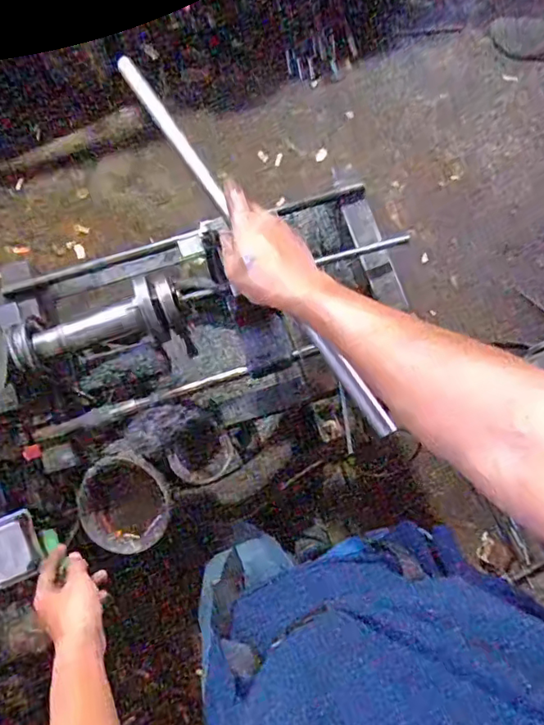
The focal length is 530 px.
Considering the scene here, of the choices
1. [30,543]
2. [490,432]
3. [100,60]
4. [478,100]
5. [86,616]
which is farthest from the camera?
[478,100]

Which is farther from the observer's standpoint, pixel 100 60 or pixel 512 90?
pixel 512 90

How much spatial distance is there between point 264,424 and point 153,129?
111.3 centimetres

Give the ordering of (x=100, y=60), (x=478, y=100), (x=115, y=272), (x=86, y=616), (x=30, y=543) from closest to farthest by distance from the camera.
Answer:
(x=86, y=616), (x=30, y=543), (x=115, y=272), (x=100, y=60), (x=478, y=100)

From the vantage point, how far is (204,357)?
0.716 meters

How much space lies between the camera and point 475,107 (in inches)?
64.46

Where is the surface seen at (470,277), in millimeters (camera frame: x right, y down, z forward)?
(557, -238, 1477)

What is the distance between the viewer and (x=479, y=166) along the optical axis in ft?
5.196

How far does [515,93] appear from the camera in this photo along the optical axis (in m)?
1.636

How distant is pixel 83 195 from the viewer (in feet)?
5.057

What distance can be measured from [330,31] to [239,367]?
4.216ft

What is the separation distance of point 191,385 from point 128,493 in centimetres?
16.6

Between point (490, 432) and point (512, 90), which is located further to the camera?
point (512, 90)

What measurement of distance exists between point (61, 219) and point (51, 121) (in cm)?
28.0

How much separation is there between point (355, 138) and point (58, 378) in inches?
49.29

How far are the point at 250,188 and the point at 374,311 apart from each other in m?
1.364

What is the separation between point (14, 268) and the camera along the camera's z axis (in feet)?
4.759

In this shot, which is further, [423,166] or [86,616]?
[423,166]

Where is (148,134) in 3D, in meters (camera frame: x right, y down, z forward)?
(-0.351, -0.650, 1.500)

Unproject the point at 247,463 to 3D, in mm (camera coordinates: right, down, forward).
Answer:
(-35, 143, 741)

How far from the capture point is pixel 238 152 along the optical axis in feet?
5.416

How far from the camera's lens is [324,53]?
61.66 inches

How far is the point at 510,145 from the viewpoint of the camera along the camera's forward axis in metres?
1.666
